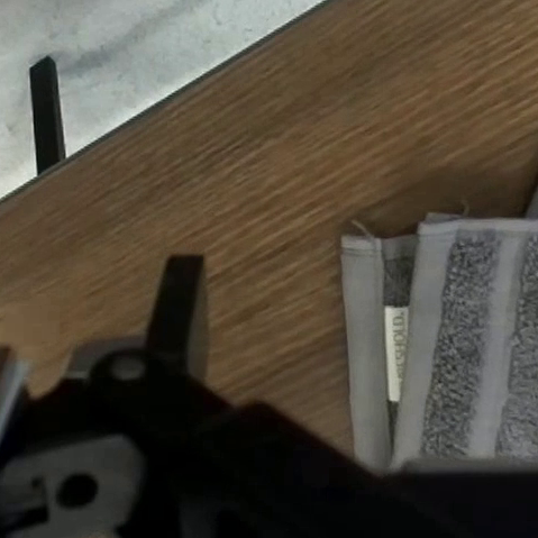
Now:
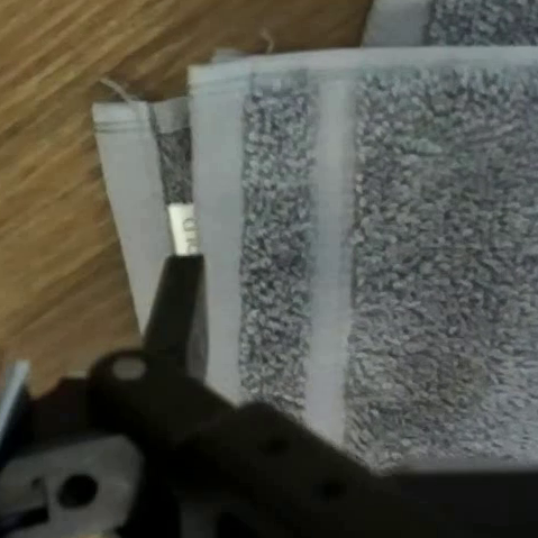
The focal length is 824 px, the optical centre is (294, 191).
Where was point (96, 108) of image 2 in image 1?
[344, 238]
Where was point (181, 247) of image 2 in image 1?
[389, 335]
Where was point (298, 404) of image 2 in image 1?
[462, 451]
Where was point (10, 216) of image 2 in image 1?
[270, 304]
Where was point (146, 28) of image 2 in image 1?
[383, 190]
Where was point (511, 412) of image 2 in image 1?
out of view
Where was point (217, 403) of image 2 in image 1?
on the gripper
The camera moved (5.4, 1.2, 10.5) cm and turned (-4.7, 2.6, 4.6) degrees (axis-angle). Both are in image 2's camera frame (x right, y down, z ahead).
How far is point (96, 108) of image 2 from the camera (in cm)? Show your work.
In image 1: (344, 238)
Lens distortion: small
With the camera's turn undone = (344, 238) rotated by (4.7, -2.6, -4.6) degrees = (307, 168)
Disparity in x = 307 - 96 = 211 px
Pixels from centre = 307 - 294 = 13 px
Depth = (focal length * move right - pixels from centre * move ahead) / disparity = (824 * 5.4 - 13 * 10.5) / 211 = (4449.6 - 136.5) / 211 = 4313.1 / 211 = 20.4 cm
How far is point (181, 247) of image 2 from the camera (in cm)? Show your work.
In image 1: (389, 335)
Lens distortion: small
With the camera's turn undone = (389, 335) rotated by (4.7, -2.6, -4.6) degrees = (359, 259)
Disparity in x = 359 - 181 = 178 px
Pixels from centre = 359 - 294 = 65 px
Depth = (focal length * move right - pixels from centre * move ahead) / disparity = (824 * 5.4 - 65 * 10.5) / 178 = (4449.6 - 682.5) / 178 = 3767.1 / 178 = 21.2 cm
